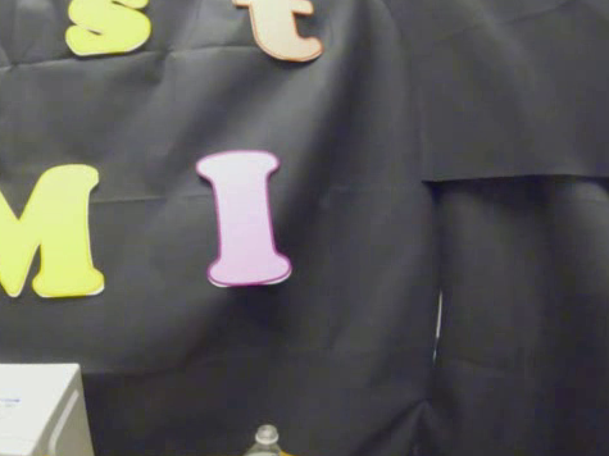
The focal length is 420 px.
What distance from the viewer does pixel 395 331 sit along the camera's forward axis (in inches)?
35.32

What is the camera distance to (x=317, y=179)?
0.89 m

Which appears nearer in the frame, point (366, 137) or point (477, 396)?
point (477, 396)

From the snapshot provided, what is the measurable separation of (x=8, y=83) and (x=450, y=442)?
52.62 inches

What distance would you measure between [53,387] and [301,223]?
59.6 cm

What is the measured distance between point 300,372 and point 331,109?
658 millimetres

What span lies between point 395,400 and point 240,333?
1.412ft

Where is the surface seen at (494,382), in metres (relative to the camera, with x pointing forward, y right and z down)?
(0.710, 0.410, 0.304)

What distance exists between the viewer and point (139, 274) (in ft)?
2.49

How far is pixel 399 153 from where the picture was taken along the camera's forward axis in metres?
0.94

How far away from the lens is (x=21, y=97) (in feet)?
2.31

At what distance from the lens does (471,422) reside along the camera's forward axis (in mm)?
737

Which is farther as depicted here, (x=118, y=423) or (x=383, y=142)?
(x=383, y=142)

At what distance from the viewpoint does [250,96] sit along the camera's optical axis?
875 mm

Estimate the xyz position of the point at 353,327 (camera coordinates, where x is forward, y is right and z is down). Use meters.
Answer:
(0.882, 0.115, 0.238)

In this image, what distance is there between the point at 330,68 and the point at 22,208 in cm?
78.3

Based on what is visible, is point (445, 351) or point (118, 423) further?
point (445, 351)

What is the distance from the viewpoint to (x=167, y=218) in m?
0.79

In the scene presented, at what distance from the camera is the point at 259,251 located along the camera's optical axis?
83.3 cm

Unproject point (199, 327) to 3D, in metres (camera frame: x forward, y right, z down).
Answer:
(0.779, -0.208, 0.226)

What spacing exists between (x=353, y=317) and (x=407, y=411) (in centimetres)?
31.6
